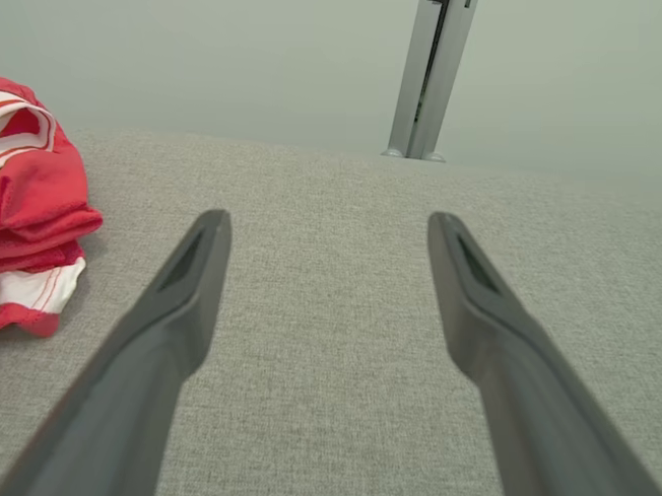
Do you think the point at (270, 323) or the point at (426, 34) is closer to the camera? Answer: the point at (270, 323)
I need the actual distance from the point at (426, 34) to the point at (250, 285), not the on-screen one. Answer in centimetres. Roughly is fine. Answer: 55 cm
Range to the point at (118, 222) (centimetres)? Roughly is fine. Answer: 32 cm
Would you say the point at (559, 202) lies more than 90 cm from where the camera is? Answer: no
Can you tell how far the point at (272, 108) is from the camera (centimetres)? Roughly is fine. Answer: 74 cm
